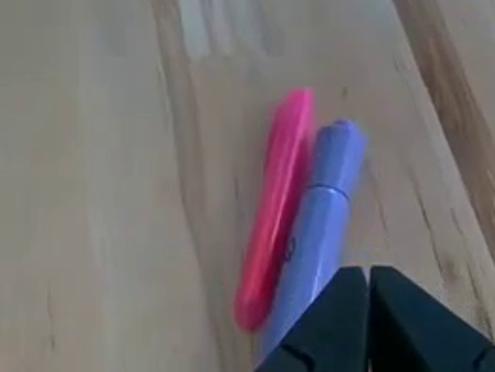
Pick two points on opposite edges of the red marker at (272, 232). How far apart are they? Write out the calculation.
Physical span ~ 8.8 cm
Opposite edges: (252, 328), (302, 90)
Apparent span = sqrt((302 - 252)**2 + (328 - 90)**2) = 243 px
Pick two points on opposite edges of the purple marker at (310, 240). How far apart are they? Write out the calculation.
Physical span ~ 1.7 cm
Opposite edges: (291, 235), (341, 249)
Apparent span = sqrt((341 - 291)**2 + (249 - 235)**2) = 52 px
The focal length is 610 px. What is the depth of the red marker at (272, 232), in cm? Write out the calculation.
Depth = focal length * physical span / apparent span = 610 * 8.8 / 243 = 22.1 cm
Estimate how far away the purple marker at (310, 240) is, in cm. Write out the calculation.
Depth = focal length * physical span / apparent span = 610 * 1.7 / 52 = 19.9 cm
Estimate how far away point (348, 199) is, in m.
0.20
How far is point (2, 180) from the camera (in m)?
0.22
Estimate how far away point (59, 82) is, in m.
0.24
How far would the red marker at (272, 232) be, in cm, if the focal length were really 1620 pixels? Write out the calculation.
Depth = focal length * physical span / apparent span = 1620 * 8.8 / 243 = 58.7 cm
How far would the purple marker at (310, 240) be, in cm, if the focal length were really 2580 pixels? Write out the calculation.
Depth = focal length * physical span / apparent span = 2580 * 1.7 / 52 = 84.3 cm
